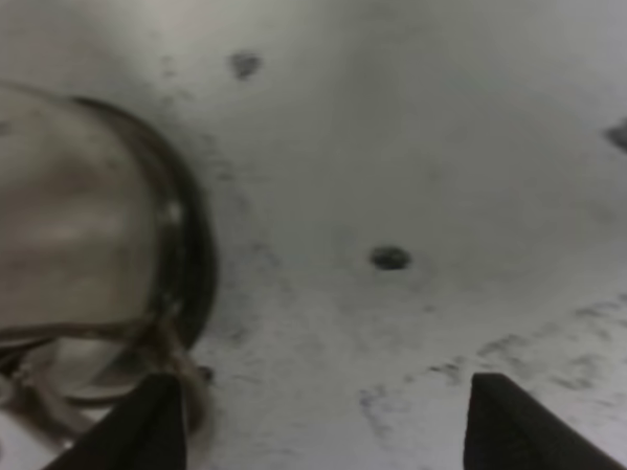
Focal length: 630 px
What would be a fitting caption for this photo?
A blurry close-up of a rounded, shiny object on a pale surface with dark spots.
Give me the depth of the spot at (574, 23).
16.2 centimetres
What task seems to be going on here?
A gripper seems to be moving close to an object on a speckled surface, perhaps to grasp it.
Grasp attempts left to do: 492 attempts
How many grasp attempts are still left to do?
492 attempts
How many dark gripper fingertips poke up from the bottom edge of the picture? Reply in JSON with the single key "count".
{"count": 2}
